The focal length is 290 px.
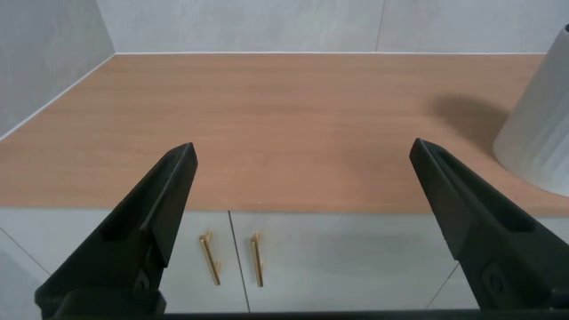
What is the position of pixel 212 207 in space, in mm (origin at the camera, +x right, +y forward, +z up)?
(-105, 418, -63)

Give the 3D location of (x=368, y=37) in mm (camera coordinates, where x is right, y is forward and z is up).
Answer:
(252, 860, 379)

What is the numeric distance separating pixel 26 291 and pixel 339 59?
3.106 ft

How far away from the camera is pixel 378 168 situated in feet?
1.55

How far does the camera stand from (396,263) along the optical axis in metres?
0.55

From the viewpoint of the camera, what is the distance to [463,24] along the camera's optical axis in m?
0.82

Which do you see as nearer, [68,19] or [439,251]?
[439,251]

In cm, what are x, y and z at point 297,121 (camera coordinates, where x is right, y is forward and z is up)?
(2.6, 58.5, 8.7)

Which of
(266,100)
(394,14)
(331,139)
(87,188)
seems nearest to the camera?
(87,188)

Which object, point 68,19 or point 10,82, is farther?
point 68,19

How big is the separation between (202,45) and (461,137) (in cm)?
74.7

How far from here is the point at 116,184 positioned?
0.45 metres

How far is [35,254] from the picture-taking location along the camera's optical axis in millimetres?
542

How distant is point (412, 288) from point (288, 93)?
20.45 inches

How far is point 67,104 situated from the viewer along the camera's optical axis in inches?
25.33

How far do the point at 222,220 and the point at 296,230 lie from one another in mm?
120

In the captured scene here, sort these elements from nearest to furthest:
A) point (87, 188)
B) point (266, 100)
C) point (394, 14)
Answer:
point (87, 188)
point (266, 100)
point (394, 14)

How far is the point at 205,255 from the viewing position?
490 mm

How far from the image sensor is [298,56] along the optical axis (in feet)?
2.86

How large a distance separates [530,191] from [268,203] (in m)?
0.40

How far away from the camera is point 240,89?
0.69 metres

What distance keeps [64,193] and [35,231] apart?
0.12m

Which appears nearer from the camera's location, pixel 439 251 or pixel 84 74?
pixel 439 251
